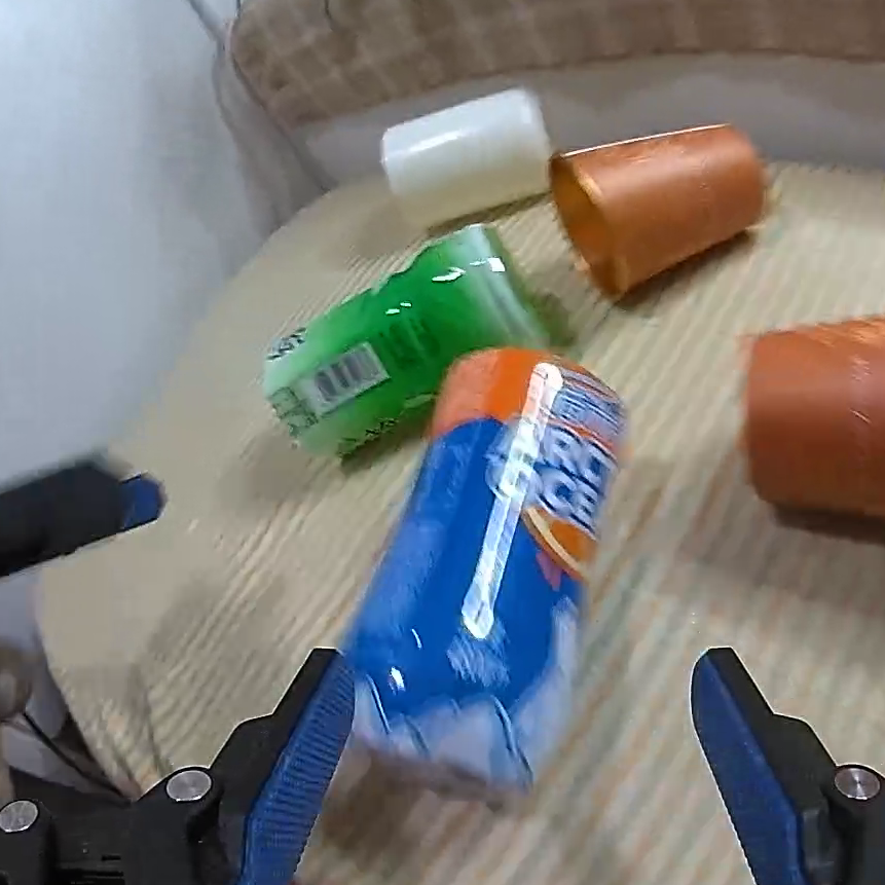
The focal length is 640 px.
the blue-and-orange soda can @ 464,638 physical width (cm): 5
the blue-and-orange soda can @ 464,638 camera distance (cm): 15
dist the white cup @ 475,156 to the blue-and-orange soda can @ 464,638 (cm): 29
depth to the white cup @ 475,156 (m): 0.32
